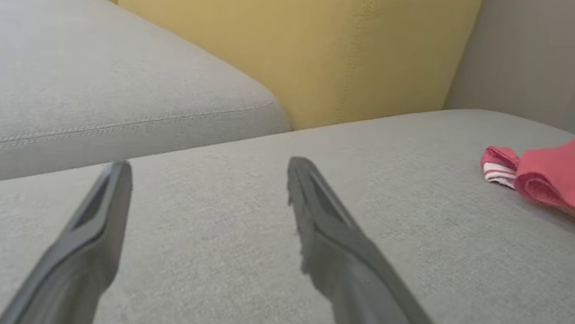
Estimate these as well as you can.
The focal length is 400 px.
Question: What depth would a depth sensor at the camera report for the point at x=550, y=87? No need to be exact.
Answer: 735 millimetres

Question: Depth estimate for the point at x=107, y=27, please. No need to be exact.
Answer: 784 millimetres

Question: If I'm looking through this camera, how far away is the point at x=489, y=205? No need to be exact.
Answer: 350 millimetres

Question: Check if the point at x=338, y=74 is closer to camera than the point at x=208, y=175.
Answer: No

